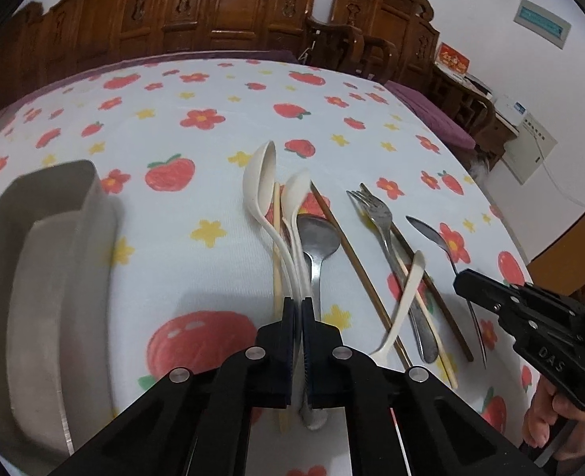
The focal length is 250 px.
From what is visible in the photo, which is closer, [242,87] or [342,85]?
[242,87]

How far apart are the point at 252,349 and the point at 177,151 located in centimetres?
22.0

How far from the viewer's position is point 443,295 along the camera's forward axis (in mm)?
192

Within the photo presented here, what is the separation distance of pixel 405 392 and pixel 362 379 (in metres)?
0.015

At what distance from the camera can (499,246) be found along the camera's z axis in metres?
0.267

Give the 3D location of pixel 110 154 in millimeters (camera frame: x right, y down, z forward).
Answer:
(-199, -92, 202)

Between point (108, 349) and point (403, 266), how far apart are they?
234 mm

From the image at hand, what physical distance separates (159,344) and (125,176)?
0.161 meters

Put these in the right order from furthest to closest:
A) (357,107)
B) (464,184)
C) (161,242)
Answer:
(357,107) > (464,184) > (161,242)

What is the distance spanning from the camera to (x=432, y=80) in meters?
1.065

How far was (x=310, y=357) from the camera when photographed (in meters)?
0.078

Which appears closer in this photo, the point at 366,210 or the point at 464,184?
the point at 366,210

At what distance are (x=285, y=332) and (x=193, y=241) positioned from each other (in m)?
0.110

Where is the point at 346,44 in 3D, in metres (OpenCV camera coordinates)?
(0.159, -0.588, 0.561)

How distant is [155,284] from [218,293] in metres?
0.045

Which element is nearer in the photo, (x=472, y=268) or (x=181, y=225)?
(x=181, y=225)

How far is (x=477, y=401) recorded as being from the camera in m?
0.133

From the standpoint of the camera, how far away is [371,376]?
6.5 centimetres

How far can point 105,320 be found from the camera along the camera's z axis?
0.117 metres

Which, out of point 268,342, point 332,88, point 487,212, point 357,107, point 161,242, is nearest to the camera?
point 268,342

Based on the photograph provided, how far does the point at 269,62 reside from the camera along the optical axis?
0.464 m

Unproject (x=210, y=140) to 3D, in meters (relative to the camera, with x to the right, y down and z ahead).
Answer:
(-0.089, -0.106, 0.242)

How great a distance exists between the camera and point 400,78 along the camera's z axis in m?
1.096
